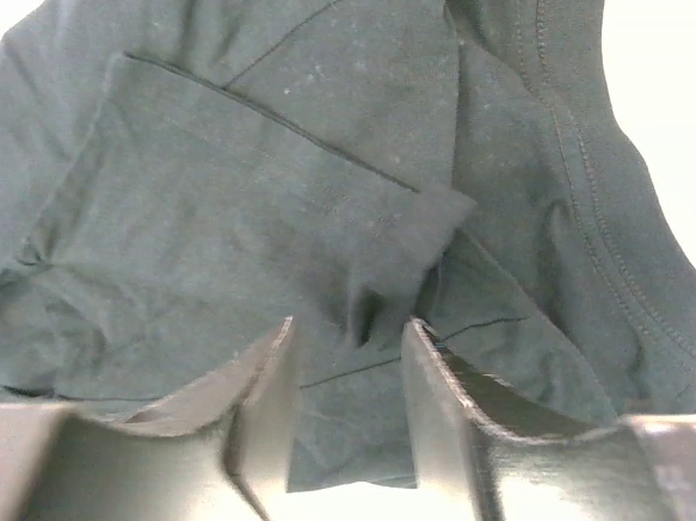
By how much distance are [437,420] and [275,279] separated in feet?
0.423

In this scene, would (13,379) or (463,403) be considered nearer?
(463,403)

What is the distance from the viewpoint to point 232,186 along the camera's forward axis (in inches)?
8.40

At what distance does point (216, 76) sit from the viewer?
0.205m

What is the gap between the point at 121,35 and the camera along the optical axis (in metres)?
0.213

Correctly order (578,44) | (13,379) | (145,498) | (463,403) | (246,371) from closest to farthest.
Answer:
(145,498), (463,403), (246,371), (578,44), (13,379)

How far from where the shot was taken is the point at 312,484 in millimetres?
232

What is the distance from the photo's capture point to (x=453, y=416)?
0.081 metres

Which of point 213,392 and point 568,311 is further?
point 568,311

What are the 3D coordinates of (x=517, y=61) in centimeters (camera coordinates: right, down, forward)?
(6.2, -7.3, 17.1)

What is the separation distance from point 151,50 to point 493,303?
0.186 metres

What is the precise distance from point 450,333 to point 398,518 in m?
0.102

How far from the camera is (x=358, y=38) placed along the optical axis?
0.185m

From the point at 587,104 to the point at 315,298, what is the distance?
0.131m

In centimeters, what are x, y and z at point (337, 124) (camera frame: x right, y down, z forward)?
(-0.4, -5.6, 19.4)

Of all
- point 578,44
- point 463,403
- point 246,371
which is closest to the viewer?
point 463,403

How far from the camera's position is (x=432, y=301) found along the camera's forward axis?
198 millimetres

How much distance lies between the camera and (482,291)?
7.55 inches

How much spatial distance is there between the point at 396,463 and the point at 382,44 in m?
0.182

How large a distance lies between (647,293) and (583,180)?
0.163ft

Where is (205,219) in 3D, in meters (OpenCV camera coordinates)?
(-0.066, -0.019, 0.220)

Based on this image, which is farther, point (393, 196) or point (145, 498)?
point (393, 196)

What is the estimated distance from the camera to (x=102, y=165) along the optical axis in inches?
9.09
